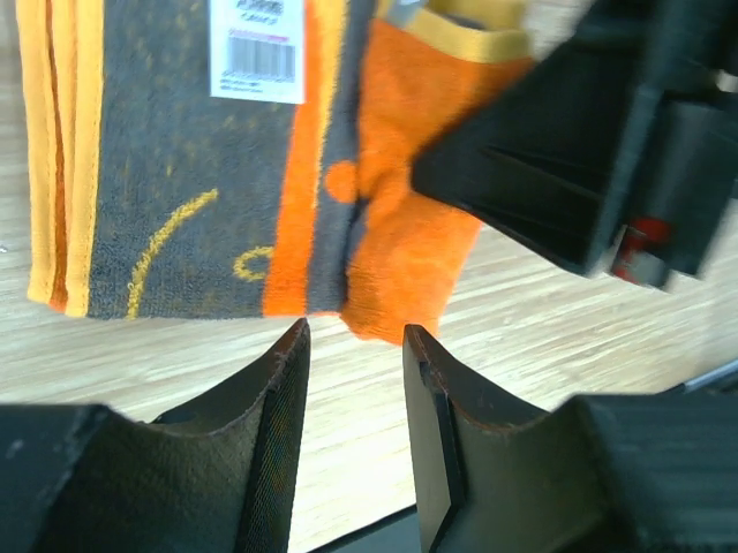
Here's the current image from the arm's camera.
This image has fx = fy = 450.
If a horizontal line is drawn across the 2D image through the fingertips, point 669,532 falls below it.
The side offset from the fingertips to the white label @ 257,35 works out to 1.3 inches left.
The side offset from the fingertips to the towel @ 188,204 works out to 2.3 inches left.
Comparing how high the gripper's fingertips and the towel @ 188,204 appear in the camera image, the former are lower.
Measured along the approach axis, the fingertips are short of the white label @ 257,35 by 3.0 inches.
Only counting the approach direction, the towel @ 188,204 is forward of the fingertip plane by 1.5 inches.
